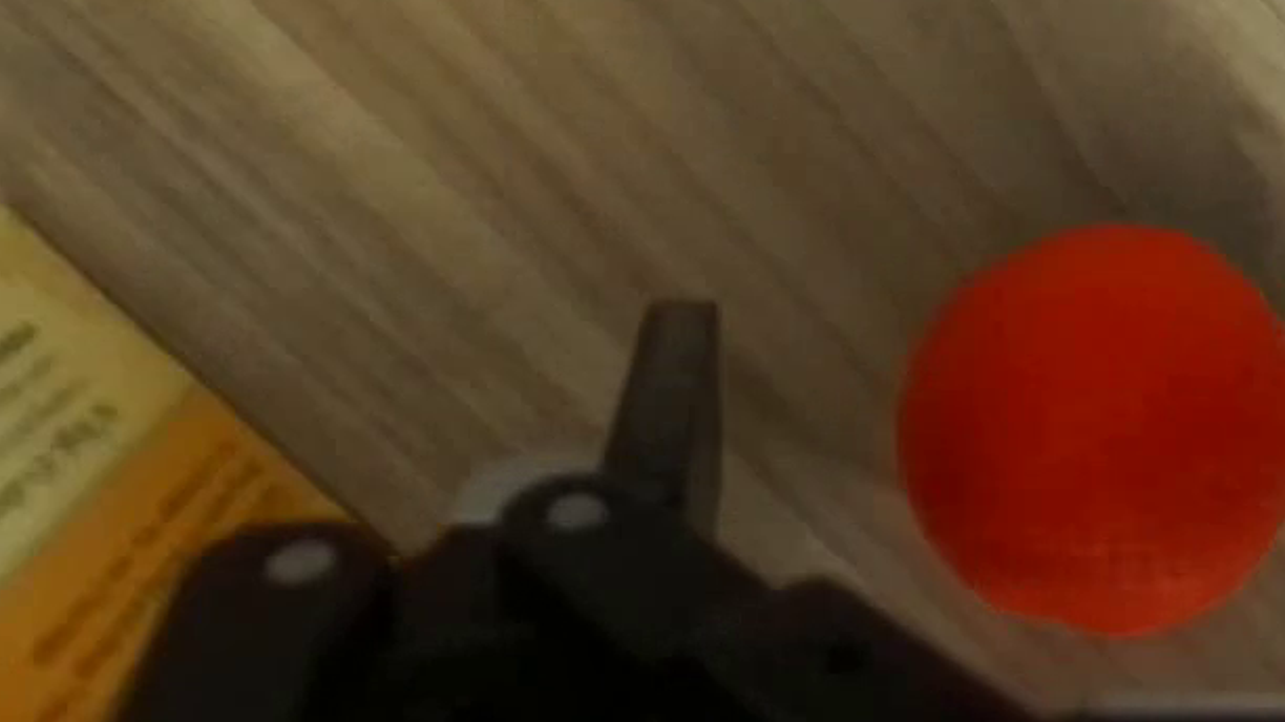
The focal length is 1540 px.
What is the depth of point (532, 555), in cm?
11.0
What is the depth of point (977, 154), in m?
0.184
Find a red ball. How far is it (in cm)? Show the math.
Position in the image: (1105, 416)
Edge pixels: (1016, 254), (1198, 616)
Apparent span = √((1198 − 1016)² + (616 − 254)²) = 405 px
Actual span ≈ 4.1 cm
Distance from the camera = focal length × actual span / apparent span = 1540 × 4.1 / 405 = 15.6 cm
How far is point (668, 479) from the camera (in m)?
0.124
